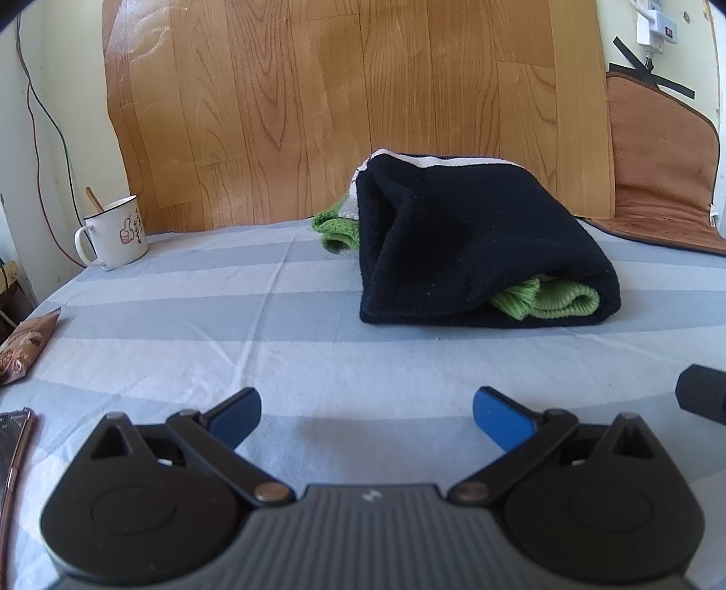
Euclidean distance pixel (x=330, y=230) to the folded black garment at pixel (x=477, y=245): 11.4 cm
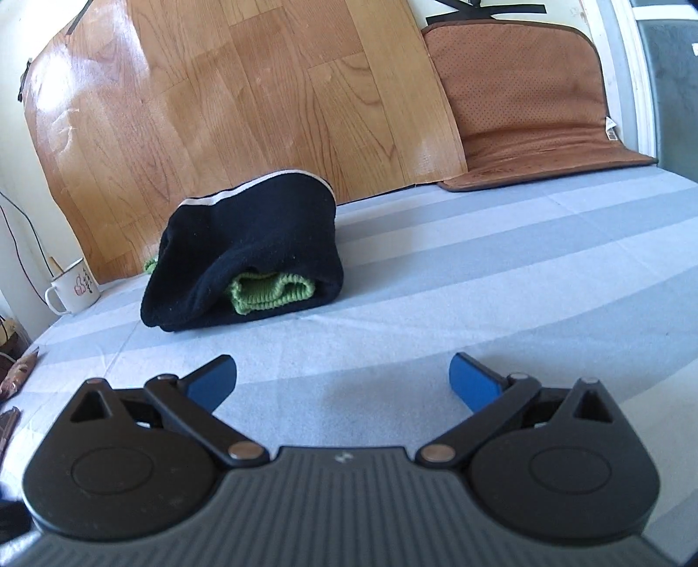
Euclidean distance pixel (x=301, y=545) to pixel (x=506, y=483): 3.7 cm
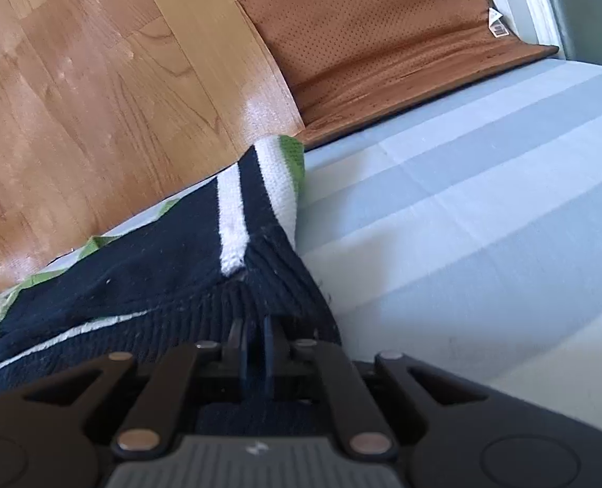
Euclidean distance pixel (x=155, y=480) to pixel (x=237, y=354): 5.7 cm
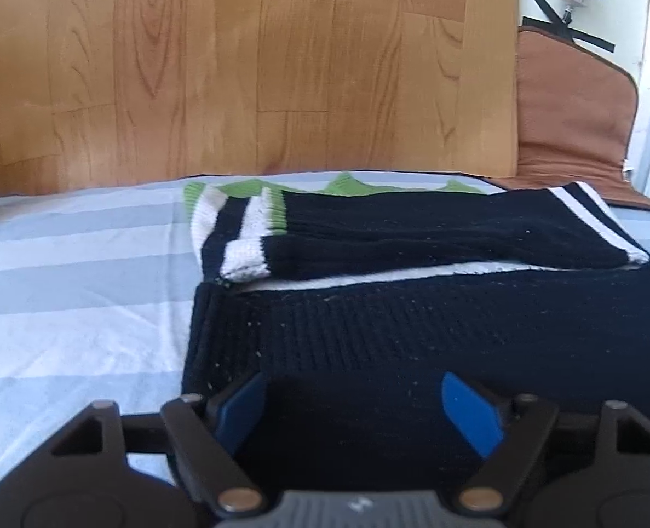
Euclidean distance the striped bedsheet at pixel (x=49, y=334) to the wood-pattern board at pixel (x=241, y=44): 38.8 cm
